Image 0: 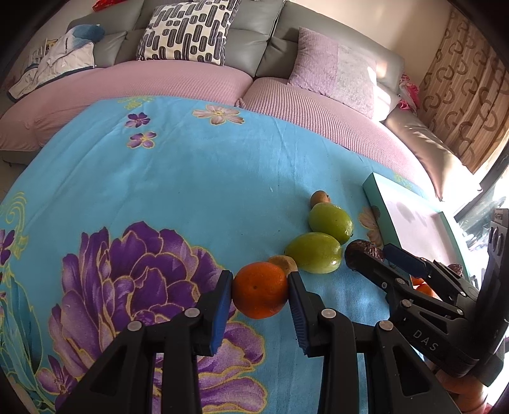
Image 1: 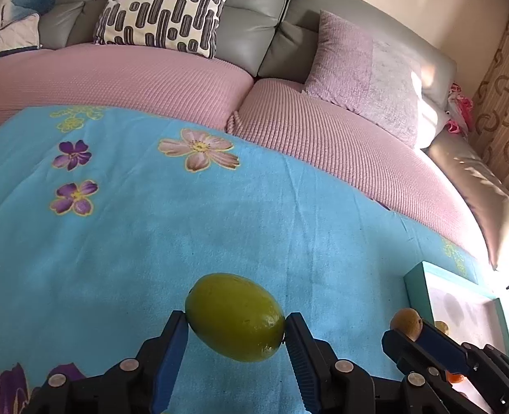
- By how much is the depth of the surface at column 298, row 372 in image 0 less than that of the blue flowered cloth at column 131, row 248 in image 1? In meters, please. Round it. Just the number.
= 0.04
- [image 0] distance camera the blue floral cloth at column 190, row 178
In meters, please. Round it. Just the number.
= 0.19
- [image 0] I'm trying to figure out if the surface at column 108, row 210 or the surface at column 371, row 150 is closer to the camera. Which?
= surface at column 108, row 210
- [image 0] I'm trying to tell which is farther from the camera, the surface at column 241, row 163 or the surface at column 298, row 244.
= surface at column 241, row 163
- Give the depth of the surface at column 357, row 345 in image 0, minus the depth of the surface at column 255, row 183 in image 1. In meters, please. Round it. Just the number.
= -0.20
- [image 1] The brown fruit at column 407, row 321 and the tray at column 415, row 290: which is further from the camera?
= tray
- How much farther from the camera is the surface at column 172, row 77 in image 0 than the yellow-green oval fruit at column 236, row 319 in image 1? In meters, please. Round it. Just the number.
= 0.29
